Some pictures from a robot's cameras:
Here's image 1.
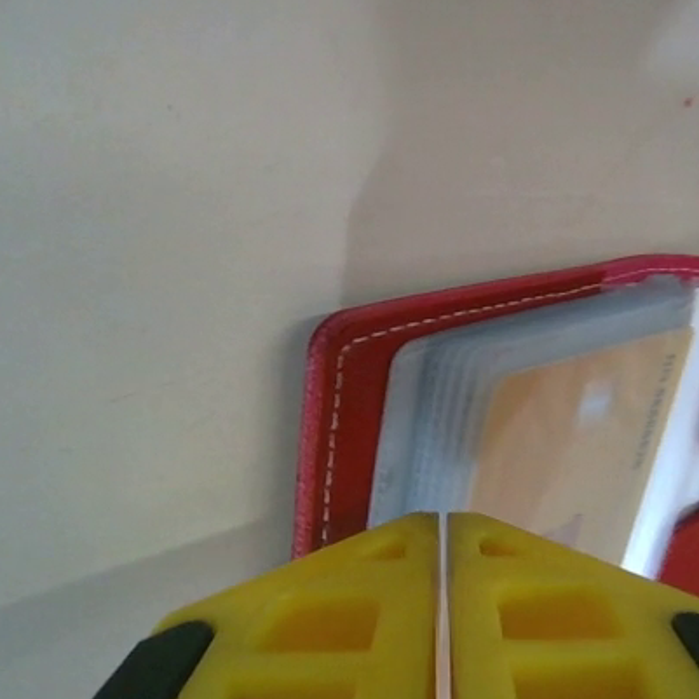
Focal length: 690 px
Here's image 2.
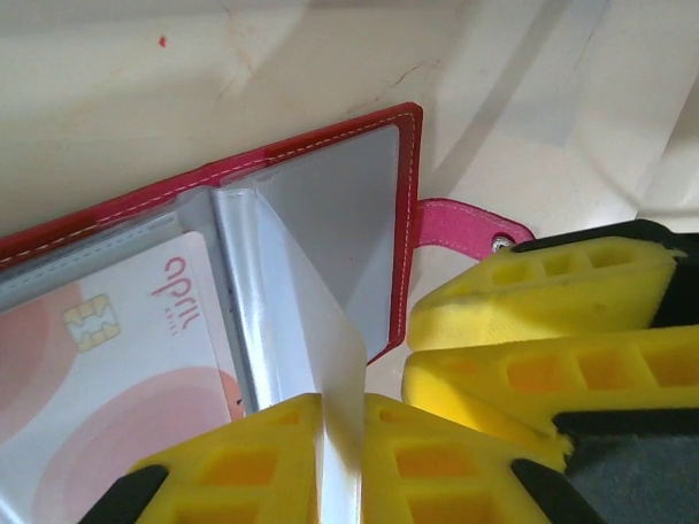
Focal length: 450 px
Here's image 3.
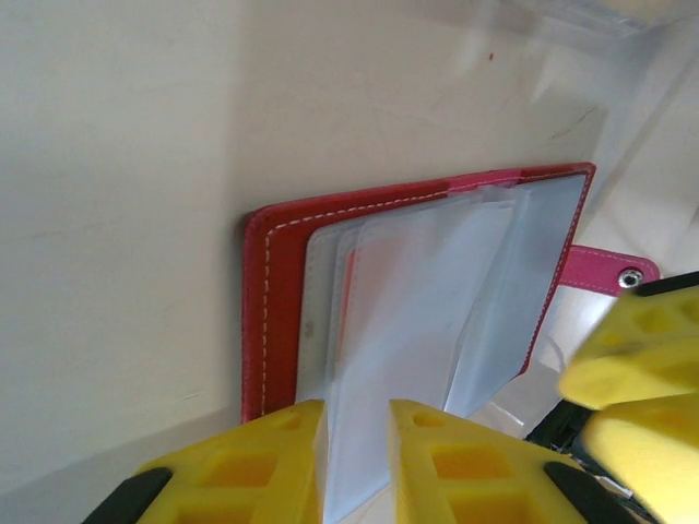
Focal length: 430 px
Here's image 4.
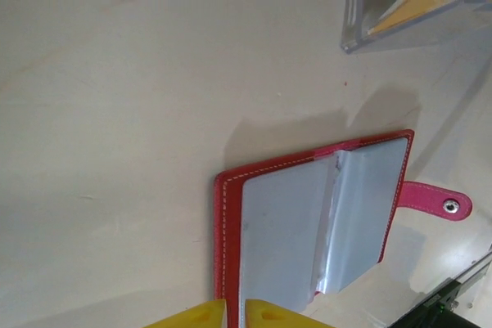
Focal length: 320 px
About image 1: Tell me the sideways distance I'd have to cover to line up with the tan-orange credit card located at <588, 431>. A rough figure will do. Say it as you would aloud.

Two centimetres right.

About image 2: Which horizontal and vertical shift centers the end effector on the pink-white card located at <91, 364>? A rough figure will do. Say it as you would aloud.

Five centimetres left, one centimetre up.

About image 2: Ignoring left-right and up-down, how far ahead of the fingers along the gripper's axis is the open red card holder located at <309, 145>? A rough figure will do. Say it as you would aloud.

Five centimetres.

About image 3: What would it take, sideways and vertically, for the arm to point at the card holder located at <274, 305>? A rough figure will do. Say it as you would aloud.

Two centimetres left, three centimetres up.

